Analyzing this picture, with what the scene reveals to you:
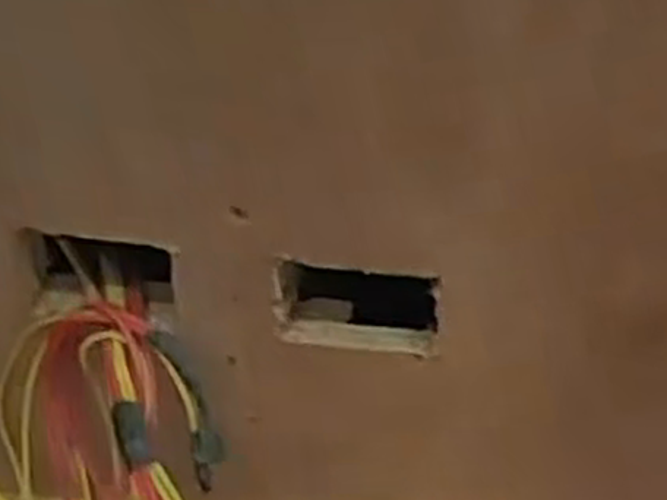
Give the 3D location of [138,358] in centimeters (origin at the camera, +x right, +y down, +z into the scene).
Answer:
(-9.0, 5.0, 53.8)

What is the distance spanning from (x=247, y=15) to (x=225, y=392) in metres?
0.206

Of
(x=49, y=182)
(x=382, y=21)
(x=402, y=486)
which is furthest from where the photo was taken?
(x=402, y=486)

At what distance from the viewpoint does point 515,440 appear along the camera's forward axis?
584 mm

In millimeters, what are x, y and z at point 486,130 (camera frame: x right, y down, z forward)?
(67, -52, 497)

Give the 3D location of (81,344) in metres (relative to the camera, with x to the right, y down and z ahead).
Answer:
(-0.119, 0.044, 0.550)

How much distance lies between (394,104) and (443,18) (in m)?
0.048

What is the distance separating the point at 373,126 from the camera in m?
0.504

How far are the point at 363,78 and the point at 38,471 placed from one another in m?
0.273

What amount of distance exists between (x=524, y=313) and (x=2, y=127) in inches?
9.95

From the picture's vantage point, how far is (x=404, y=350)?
0.563 m

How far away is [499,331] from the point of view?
1.803 ft

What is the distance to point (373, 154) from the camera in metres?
0.512

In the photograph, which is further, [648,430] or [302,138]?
[648,430]

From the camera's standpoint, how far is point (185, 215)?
534mm

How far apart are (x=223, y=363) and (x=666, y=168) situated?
0.776ft

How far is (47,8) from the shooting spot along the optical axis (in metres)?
0.484

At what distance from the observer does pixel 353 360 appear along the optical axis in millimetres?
567

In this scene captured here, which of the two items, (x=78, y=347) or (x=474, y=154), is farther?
(x=78, y=347)

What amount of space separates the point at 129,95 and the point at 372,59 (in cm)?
10.9

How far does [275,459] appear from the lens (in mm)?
613

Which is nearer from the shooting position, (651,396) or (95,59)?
(95,59)

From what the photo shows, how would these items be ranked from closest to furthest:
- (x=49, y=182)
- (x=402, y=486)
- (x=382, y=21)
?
(x=382, y=21) < (x=49, y=182) < (x=402, y=486)
